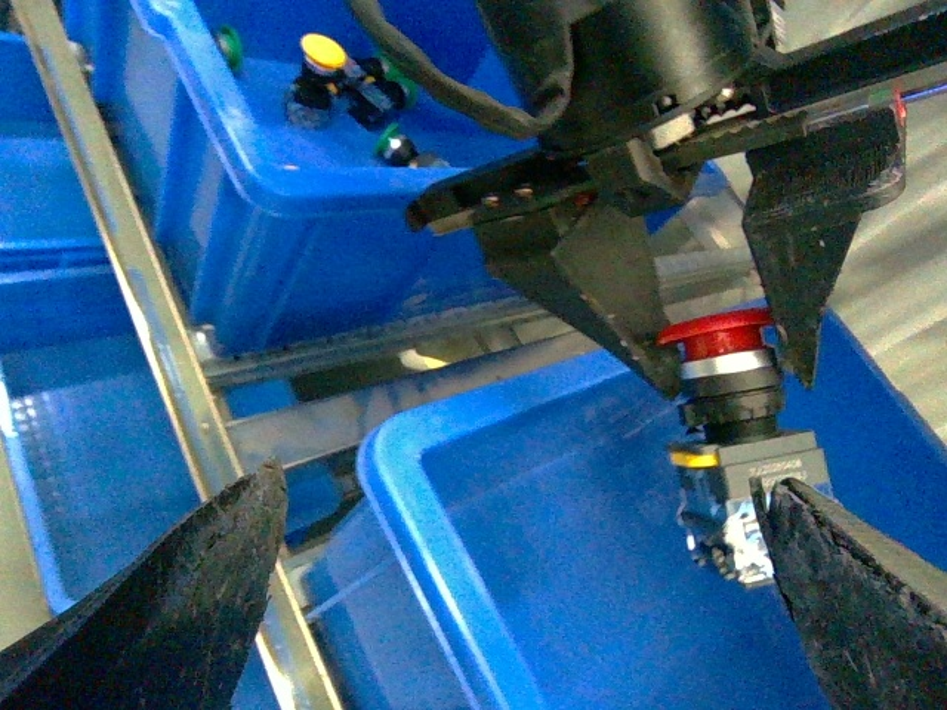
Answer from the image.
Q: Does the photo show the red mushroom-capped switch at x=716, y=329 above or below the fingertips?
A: above
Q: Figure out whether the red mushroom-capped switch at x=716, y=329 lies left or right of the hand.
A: right
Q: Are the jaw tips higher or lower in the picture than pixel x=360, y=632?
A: higher
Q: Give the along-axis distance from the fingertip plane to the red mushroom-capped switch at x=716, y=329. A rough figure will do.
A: 9 cm
